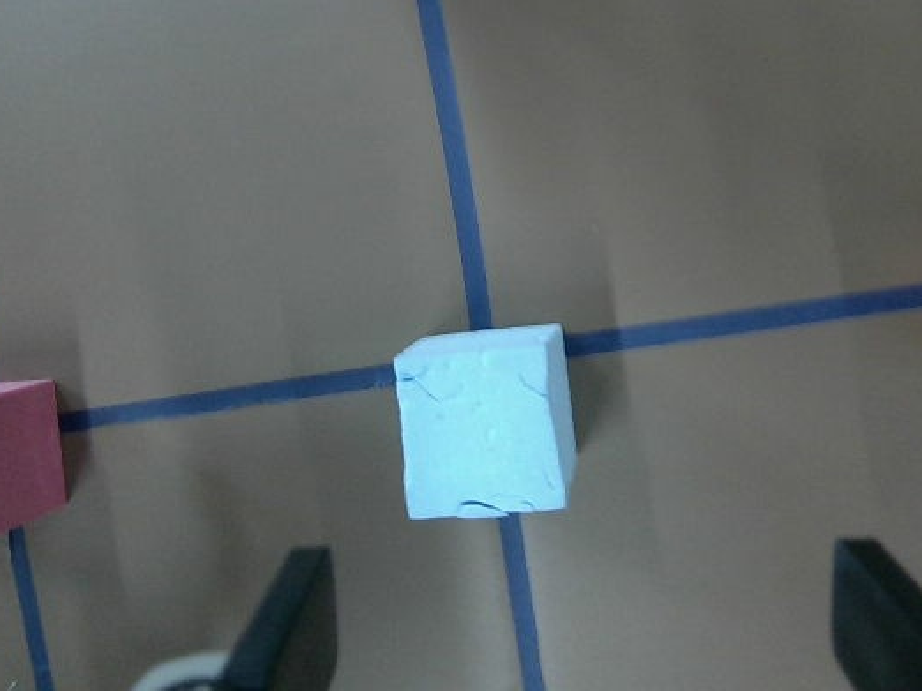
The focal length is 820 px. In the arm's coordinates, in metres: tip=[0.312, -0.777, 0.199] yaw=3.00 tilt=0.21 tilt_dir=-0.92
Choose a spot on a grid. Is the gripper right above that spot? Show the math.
Grid: pixel (806, 311)
Where the gripper would land: (614, 416)
Offset right in the image ≈ 0.079 m
Offset up in the image ≈ 0.043 m
Image right, in the arm's axes = (cos(yaw), sin(yaw)) = (cos(3.00), sin(3.00)) = (-0.990, 0.141)
Image up, in the arm's axes = (-sin(yaw), cos(yaw)) = (-0.141, -0.990)
Move = offset right × image right + offset up × image up = 0.079 × (-0.990, 0.141) + 0.043 × (-0.141, -0.990) = (-0.084, -0.031) m
Target = tip + move = (0.312, -0.777) + (-0.084, -0.031) = (0.228, -0.808) m
Distance to move = √((-0.084)² + (-0.031)²) = 0.090 m
Lined up (within 0.02 m)? 0.090 ≥ 0.02, so no
